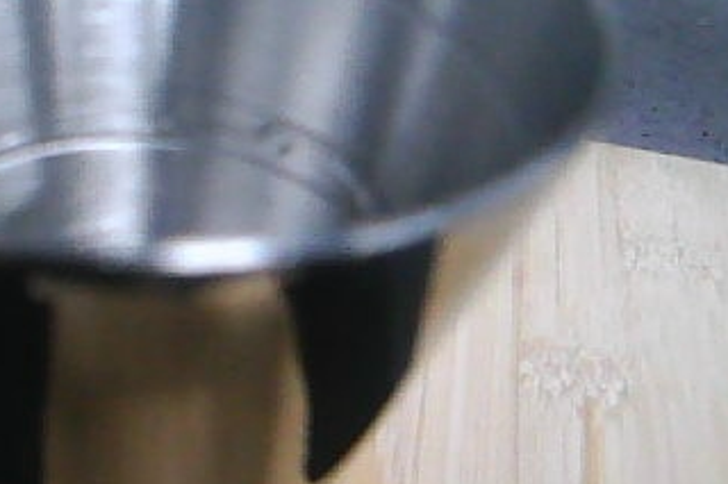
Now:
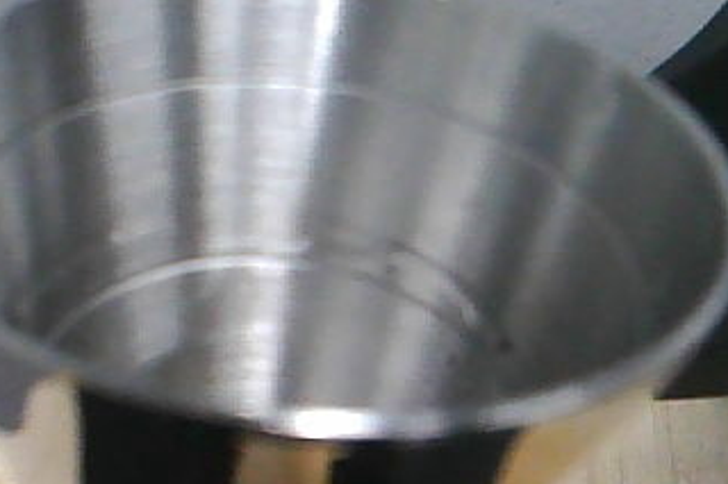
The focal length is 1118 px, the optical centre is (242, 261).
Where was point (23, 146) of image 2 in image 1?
moved
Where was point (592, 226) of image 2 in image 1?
moved
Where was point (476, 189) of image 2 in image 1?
moved
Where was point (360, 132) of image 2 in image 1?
moved
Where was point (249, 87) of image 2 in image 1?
moved
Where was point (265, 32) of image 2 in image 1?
moved
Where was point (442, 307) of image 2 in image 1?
moved
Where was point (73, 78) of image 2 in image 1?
moved
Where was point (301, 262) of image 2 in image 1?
moved
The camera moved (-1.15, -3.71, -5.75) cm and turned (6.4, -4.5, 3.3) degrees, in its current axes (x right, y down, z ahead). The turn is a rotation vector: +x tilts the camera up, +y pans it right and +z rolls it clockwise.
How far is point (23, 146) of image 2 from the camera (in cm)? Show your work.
In image 1: it moved, so can't triangulate
Estimated depth ≈ 7.8 cm
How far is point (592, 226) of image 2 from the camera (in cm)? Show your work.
In image 1: it moved, so can't triangulate
Estimated depth ≈ 8.2 cm
